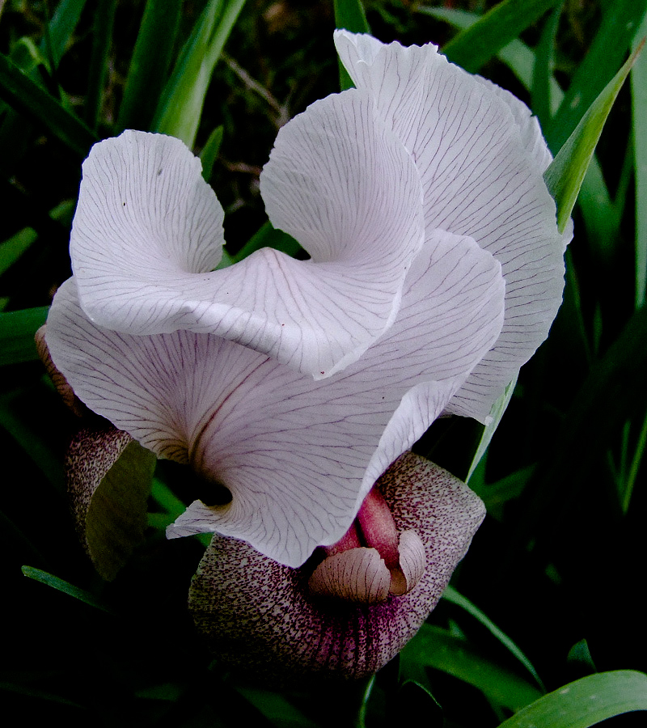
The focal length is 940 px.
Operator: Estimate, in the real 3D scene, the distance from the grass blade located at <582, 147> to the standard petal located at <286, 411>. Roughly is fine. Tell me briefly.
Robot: Somewhere around 3 in.
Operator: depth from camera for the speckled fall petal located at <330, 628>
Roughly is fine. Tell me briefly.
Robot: I'd estimate 7 in.
